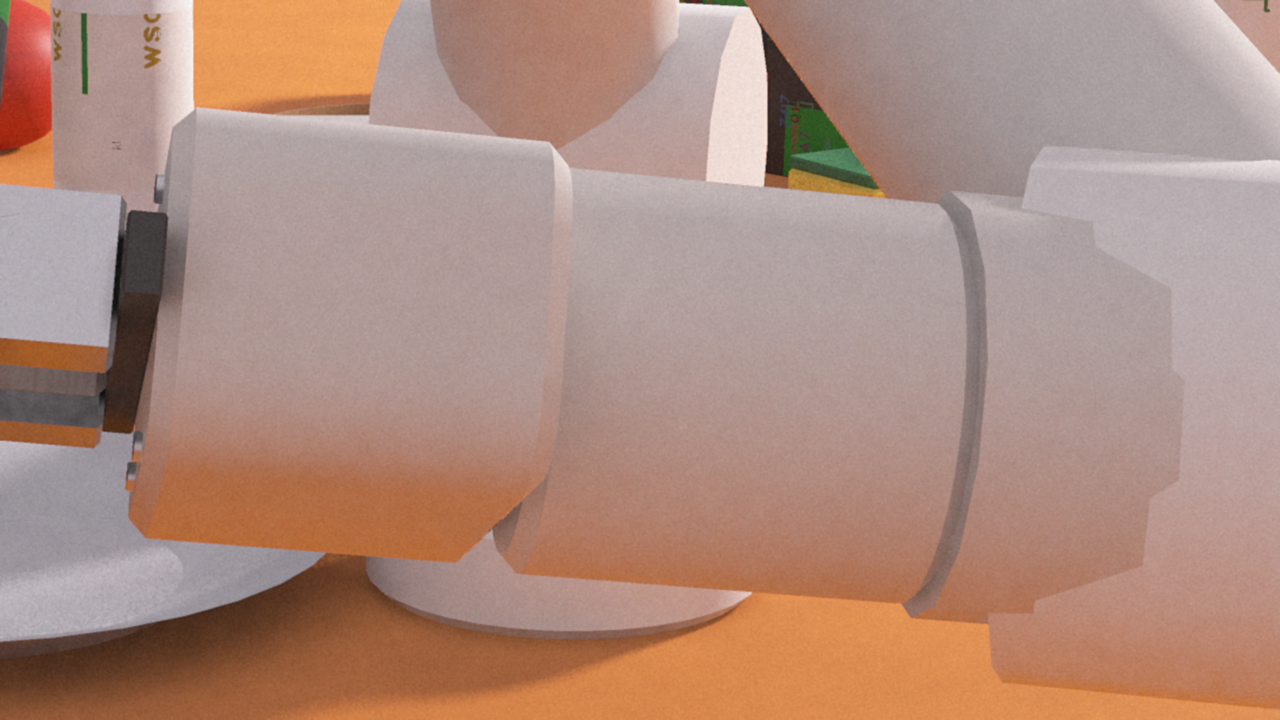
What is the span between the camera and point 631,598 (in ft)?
3.450

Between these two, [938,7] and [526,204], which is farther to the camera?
[938,7]

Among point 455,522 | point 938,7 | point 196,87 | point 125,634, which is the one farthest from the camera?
point 196,87

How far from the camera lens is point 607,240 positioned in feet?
1.858

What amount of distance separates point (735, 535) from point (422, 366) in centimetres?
7.1

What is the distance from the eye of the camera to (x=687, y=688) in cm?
101.5

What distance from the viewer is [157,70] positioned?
1.477 meters

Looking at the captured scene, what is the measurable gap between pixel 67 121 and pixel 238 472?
973 millimetres

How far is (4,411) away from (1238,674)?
0.215 m

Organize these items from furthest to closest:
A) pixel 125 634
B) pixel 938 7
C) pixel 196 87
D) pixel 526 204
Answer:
1. pixel 196 87
2. pixel 125 634
3. pixel 938 7
4. pixel 526 204

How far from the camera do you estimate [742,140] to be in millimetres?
1072

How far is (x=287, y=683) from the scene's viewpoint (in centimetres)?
101.1

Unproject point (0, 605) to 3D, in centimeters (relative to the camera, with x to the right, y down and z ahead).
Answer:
(-19.3, 7.4, 106.0)

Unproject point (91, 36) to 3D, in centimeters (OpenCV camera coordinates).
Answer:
(-23.0, -13.5, 146.9)

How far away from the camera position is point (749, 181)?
1.089m

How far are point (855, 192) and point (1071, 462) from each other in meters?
1.072

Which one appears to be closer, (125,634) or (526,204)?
(526,204)

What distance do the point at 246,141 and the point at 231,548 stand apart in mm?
583

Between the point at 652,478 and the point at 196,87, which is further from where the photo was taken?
the point at 196,87

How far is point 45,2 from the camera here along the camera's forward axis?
2248 mm

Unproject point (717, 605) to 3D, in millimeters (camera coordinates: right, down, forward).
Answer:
(24, 75, 1071)

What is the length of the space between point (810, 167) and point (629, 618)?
0.636 meters

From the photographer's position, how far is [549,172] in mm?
539
